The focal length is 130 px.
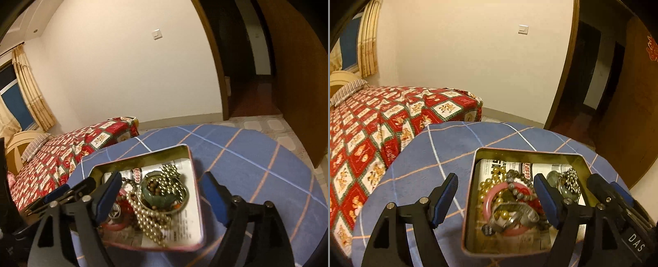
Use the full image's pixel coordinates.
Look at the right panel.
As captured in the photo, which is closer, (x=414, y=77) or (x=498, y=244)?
(x=498, y=244)

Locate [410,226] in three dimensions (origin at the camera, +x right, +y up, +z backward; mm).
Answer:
(-117, -117, -112)

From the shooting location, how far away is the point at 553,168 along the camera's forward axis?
218 millimetres

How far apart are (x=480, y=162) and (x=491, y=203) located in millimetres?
76

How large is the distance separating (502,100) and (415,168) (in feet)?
4.12

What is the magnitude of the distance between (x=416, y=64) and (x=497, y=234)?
1940 mm

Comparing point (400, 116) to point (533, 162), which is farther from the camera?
point (400, 116)

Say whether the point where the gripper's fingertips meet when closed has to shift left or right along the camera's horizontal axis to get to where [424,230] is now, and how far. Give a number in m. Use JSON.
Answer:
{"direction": "left", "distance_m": 0.037}

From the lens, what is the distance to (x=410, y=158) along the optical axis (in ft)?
0.63

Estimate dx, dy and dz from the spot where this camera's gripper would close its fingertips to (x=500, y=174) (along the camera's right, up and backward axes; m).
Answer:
(0.008, -0.019, -0.069)

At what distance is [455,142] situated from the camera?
24.3cm

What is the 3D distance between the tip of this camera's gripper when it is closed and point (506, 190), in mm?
47

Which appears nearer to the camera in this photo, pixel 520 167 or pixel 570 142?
pixel 520 167

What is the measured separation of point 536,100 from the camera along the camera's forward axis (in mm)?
1213

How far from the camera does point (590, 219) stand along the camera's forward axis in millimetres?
53

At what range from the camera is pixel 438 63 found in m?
1.19

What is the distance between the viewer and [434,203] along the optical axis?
69mm

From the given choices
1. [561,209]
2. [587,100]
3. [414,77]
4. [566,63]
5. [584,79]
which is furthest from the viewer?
[587,100]

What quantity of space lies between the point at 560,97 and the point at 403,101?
1.29 m

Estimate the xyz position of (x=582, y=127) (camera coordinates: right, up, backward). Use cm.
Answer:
(143.4, 23.4, -170.8)

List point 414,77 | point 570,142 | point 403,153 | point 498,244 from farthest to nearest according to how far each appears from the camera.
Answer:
point 414,77
point 570,142
point 403,153
point 498,244

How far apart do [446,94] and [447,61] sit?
105.5 centimetres

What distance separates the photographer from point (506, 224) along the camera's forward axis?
0.12m

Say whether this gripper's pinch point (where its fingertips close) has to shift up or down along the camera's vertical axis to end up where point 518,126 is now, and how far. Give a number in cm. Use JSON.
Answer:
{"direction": "up", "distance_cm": 7.0}

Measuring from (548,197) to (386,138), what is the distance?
1.107 feet

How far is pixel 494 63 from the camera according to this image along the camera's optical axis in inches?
42.64

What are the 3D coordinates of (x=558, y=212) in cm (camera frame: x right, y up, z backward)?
(4.1, -4.5, -6.4)
